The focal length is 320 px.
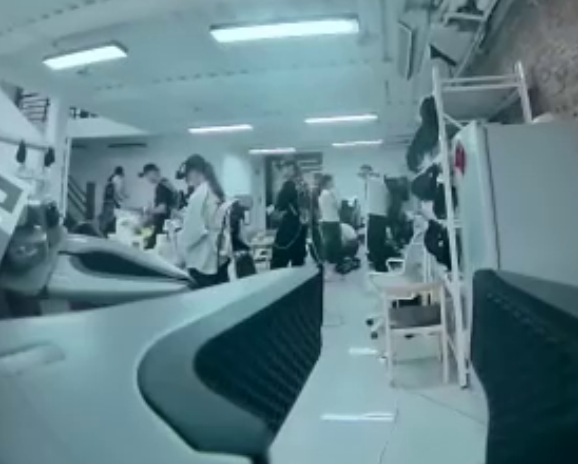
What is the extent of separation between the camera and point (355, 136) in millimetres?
4479

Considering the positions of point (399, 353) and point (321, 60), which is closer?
point (399, 353)

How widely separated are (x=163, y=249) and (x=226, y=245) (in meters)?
0.55

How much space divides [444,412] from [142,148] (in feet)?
17.13

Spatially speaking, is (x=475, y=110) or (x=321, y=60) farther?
(x=321, y=60)

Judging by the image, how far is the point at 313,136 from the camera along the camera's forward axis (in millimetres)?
4599

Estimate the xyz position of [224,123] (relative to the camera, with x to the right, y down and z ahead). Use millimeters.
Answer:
(-1001, -1532, 4688)

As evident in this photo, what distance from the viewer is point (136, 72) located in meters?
4.03

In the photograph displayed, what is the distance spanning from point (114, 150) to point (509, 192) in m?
5.66

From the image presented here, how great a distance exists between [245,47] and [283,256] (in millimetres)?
2469

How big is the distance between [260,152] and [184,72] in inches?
61.00

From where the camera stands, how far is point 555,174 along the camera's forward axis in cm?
106.5

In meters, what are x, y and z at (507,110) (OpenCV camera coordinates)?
(1.631, -0.845, 1.909)

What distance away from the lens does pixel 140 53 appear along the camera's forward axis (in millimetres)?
3446

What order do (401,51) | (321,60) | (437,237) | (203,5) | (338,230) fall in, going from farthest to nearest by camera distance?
(338,230) → (321,60) → (401,51) → (203,5) → (437,237)

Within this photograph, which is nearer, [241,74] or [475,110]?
[475,110]

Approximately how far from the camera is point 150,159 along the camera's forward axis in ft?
16.98

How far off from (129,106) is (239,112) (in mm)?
1786

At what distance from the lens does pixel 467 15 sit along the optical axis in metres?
1.67

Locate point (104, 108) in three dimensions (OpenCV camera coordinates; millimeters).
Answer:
(-3040, -1710, 4865)

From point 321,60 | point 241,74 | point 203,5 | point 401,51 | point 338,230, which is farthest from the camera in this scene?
point 338,230

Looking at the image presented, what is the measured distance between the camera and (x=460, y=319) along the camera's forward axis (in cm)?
175.8

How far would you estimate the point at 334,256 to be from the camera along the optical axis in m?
4.76
